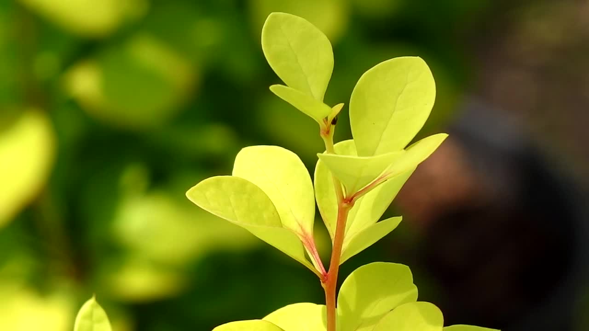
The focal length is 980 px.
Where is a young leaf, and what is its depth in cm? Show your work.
Position in the image: (247, 211)
Opposite edges: (200, 182), (314, 269)
Span in the image = sqrt((314 - 200)^2 + (269 - 182)^2) = 143 px
Physical span ≈ 2.3 cm
Distance from the camera = focal length * physical span / span in the image = 980 * 2.3 / 143 = 15.8 cm
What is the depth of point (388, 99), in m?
0.156
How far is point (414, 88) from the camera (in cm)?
15.4
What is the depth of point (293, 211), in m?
0.174
